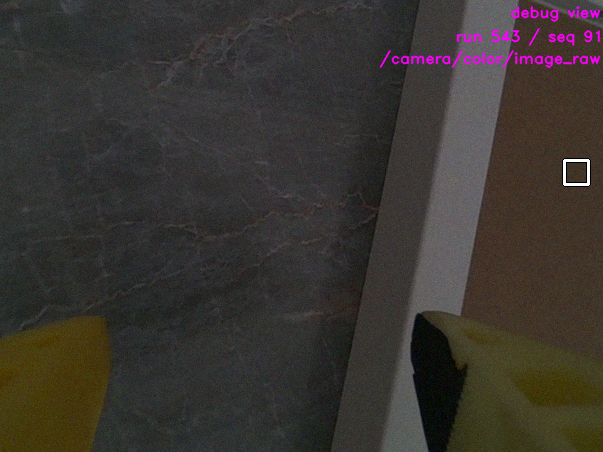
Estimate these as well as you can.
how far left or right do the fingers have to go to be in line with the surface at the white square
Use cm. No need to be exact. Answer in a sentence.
To line the gripper up with the surface at the white square, it needs to move 11 cm to the right.
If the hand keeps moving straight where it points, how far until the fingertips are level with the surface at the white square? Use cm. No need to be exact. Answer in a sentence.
The approach-axis offset between the TCP and the surface at the white square is 8 cm.
